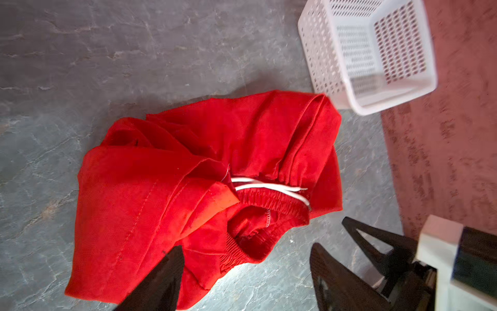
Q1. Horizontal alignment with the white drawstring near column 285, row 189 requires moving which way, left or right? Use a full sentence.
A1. Relative to my fingers, the white drawstring near column 285, row 189 is on my right.

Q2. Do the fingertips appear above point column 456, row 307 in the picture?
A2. Yes.

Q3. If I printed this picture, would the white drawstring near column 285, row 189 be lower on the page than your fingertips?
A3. No.

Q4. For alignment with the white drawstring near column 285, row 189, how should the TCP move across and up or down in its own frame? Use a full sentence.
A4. The in-plane displacement from the gripper axis to the white drawstring near column 285, row 189 amounts to 2.5 inches right and 3.1 inches down.

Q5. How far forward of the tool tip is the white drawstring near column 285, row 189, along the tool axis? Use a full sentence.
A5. The white drawstring near column 285, row 189 lies ahead of the gripper tips, along the gripper axis, by 6.2 inches.

